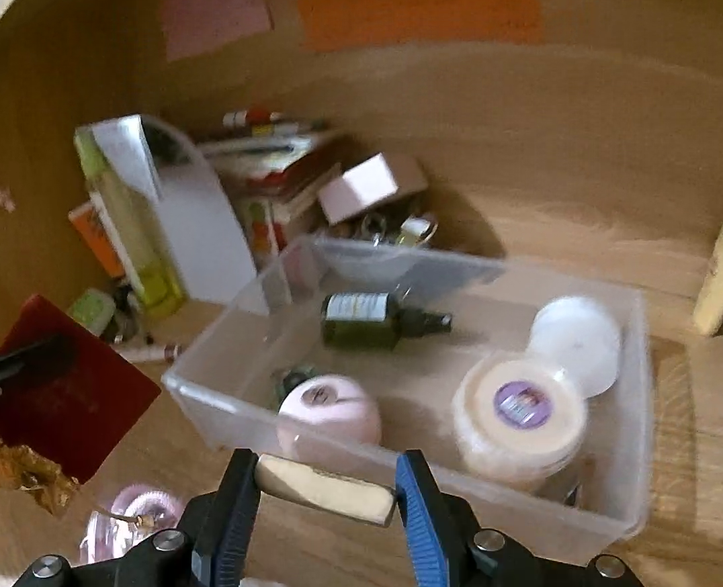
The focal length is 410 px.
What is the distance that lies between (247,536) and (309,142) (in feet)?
0.994

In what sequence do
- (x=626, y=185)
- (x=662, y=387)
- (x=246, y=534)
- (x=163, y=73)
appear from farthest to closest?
(x=163, y=73), (x=626, y=185), (x=662, y=387), (x=246, y=534)

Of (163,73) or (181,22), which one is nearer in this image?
(181,22)

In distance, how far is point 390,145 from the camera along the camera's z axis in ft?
1.230

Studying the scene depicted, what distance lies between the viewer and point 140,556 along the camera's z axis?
0.059 m

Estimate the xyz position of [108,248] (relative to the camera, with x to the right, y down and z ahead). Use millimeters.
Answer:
(-290, -62, 419)

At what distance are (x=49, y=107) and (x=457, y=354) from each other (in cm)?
49.6

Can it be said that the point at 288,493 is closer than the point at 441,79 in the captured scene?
Yes

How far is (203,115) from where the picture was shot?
428 mm

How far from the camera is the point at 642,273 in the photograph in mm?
326

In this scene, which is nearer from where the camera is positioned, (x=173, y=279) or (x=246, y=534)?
(x=246, y=534)

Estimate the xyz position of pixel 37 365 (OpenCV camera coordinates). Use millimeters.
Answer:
(-133, 24, 131)

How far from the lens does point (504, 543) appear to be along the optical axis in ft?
0.228

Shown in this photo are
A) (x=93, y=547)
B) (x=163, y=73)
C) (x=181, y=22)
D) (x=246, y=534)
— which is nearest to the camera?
(x=246, y=534)

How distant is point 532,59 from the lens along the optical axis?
10.74 inches

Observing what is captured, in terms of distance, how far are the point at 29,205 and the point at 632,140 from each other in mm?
574

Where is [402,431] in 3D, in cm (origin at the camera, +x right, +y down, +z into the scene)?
(2.7, 8.8, 25.8)

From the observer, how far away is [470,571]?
6.5 cm

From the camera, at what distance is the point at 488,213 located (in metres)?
0.373

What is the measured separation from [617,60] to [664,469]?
11.46 inches

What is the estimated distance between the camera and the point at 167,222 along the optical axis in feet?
1.234

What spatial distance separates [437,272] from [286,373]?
136mm

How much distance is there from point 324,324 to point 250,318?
5.3 centimetres
